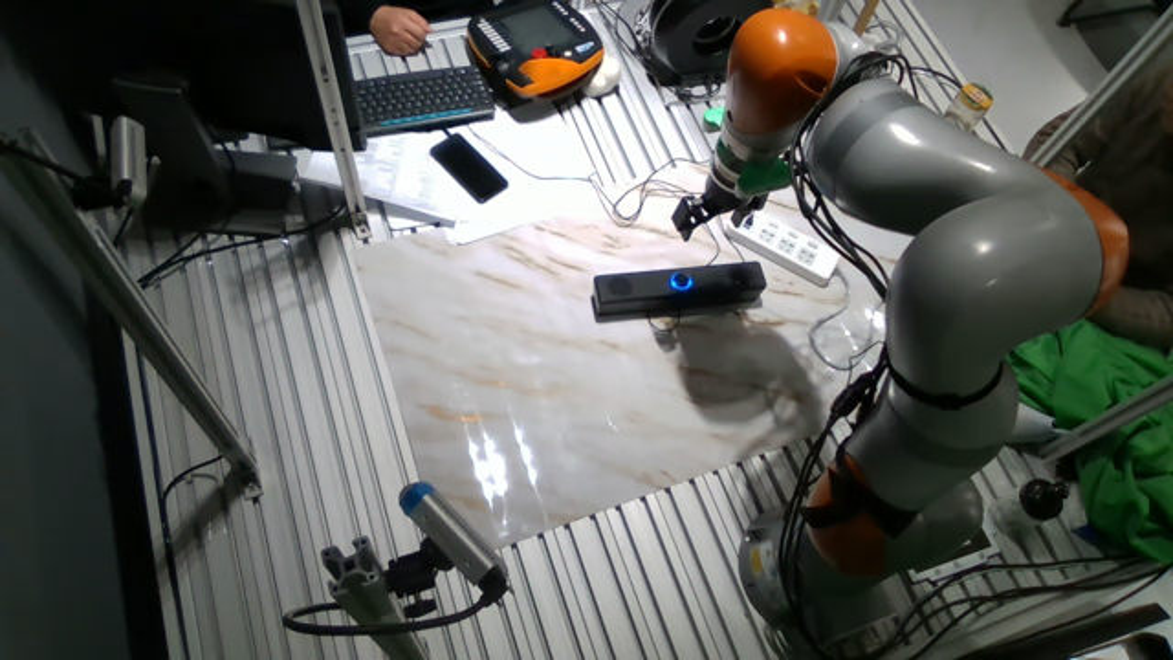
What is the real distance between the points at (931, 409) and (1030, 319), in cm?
14.6
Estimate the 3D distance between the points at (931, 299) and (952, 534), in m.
0.39
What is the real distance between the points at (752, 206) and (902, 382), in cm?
53.4
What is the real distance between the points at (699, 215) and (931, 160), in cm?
48.8
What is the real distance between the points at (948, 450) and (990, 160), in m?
0.29
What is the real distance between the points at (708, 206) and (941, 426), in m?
0.53
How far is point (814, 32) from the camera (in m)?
0.96
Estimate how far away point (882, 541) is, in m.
0.94
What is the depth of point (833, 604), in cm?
115.9
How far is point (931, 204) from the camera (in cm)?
82.6
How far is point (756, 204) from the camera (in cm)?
130.7
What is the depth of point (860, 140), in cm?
84.1
